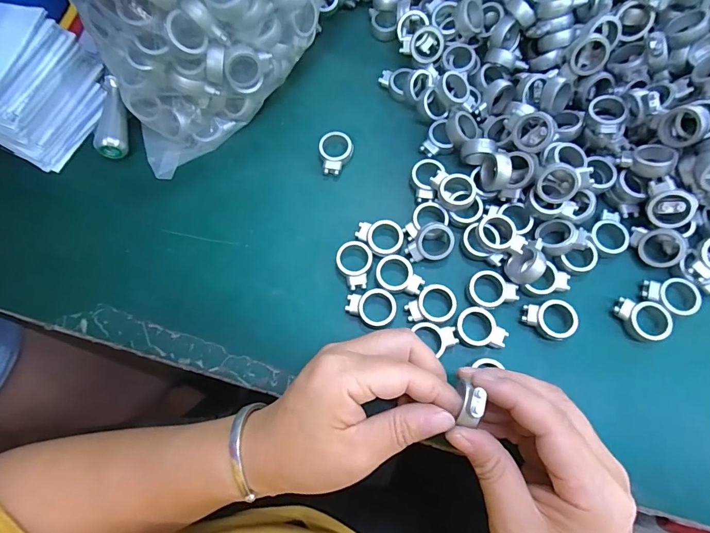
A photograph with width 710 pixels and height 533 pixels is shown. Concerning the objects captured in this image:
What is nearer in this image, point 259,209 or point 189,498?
point 189,498

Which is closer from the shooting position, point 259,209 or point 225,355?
point 225,355

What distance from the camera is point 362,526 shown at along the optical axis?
340 mm

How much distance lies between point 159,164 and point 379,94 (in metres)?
0.18

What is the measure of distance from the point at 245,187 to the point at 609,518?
0.29 metres

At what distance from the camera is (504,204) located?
27.9 cm

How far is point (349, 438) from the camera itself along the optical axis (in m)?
0.19

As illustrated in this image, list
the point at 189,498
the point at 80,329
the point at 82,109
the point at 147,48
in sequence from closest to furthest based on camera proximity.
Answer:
the point at 189,498 < the point at 147,48 < the point at 80,329 < the point at 82,109

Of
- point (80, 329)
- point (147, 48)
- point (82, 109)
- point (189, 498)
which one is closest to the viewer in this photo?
point (189, 498)

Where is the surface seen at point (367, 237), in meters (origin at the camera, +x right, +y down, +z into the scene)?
(0.009, -0.021, 0.277)

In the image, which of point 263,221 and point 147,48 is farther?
point 263,221

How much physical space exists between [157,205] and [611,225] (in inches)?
13.25

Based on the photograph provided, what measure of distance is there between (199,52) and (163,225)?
0.12 metres

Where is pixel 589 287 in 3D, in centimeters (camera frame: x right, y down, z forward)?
(16.4, 1.5, 27.0)

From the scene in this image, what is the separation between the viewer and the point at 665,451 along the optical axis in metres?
0.24

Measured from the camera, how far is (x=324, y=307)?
273mm

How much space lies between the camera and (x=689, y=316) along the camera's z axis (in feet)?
0.84

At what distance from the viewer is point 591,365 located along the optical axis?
259 mm

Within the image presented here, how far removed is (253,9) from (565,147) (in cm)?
22.3

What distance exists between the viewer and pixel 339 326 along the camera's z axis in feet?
0.88

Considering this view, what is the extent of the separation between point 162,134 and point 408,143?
19.4cm

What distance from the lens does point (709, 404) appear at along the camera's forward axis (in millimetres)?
251

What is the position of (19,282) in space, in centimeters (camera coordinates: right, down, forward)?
(-25.2, 1.2, 29.1)
